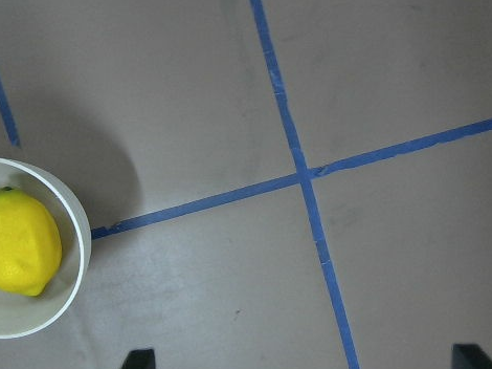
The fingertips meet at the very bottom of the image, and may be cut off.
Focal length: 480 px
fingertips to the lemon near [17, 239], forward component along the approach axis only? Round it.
24 cm
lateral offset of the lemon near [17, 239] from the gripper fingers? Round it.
22 cm left
